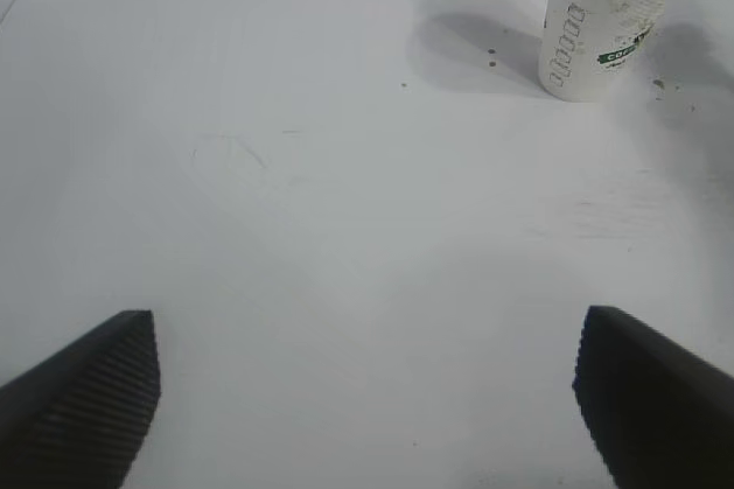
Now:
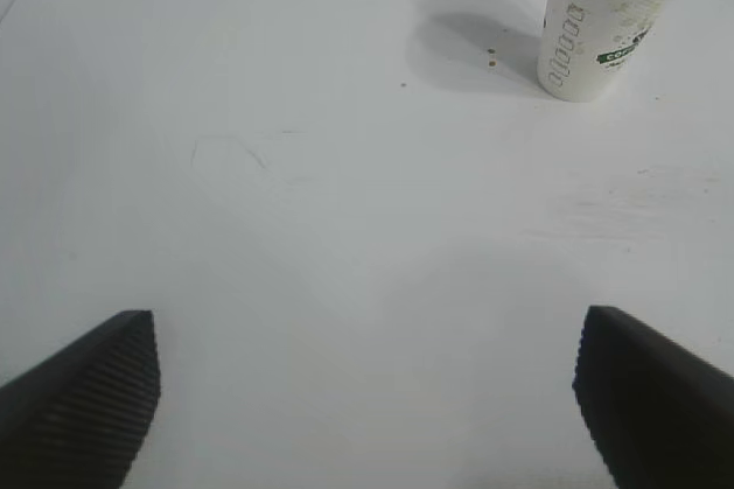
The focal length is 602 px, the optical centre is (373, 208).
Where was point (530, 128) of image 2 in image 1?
[531, 129]
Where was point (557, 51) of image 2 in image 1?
[557, 52]
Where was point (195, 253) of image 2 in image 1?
[195, 254]
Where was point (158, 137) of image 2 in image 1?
[158, 137]
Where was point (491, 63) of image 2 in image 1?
[492, 63]
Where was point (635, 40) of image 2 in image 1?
[636, 40]
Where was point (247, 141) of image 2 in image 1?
[248, 142]
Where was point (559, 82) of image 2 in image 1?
[560, 82]
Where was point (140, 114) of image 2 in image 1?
[140, 115]
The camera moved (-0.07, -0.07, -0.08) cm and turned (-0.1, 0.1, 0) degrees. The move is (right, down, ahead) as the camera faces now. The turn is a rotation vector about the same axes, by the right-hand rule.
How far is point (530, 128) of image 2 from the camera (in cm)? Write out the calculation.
Same point in image 1: (531, 129)
Lens distortion: small
With the camera's turn undone = (531, 129) rotated by (0.1, -0.1, 0) degrees = (530, 128)
Shift in x = 530 − 530 = 0 px, too small to triangulate
Estimated depth ≈ 42.8 cm
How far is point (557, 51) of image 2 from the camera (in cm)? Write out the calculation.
Same point in image 1: (557, 52)
Lens distortion: small
With the camera's turn undone = (557, 52) rotated by (0.1, -0.1, 0) degrees = (556, 51)
Shift in x = 556 − 557 = -1 px, too small to triangulate
Estimated depth ≈ 41.0 cm
